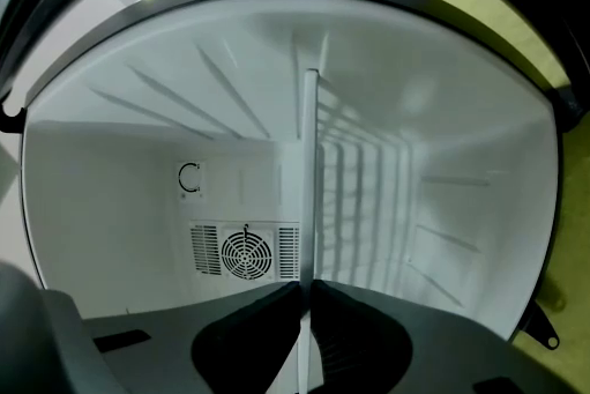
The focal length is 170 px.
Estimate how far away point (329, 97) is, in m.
0.12
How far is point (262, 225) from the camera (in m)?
0.26
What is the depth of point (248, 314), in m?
0.06
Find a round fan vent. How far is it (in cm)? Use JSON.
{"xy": [245, 250], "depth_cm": 25.2}
